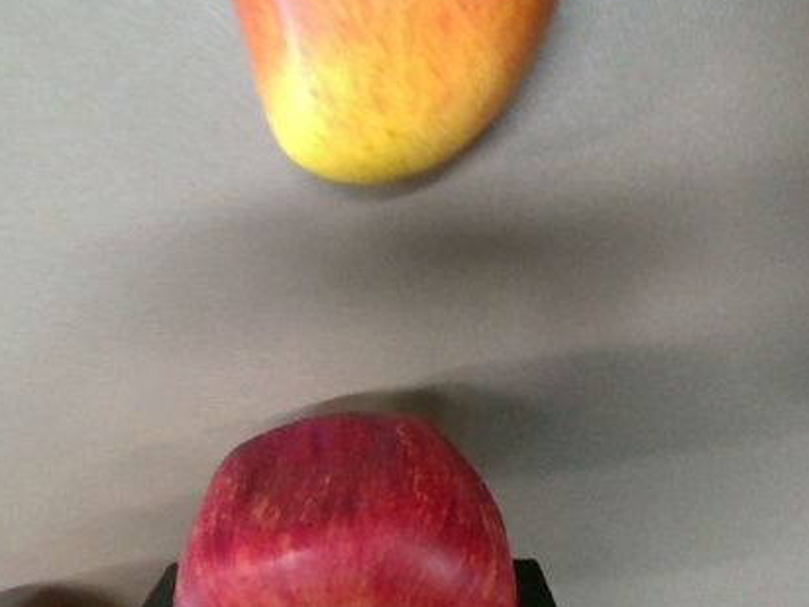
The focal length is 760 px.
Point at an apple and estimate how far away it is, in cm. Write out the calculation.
Position in the image: (346, 596)
Edge pixels: (175, 592), (515, 592)
Apparent size = 515 - 175 = 340 px
Actual size ≈ 5.8 cm
Distance from the camera = focal length · actual size / apparent size = 760 · 5.8 / 340 = 13.0 cm
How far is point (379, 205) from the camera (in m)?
0.172
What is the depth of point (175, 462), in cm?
19.5
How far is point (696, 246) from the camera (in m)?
0.172
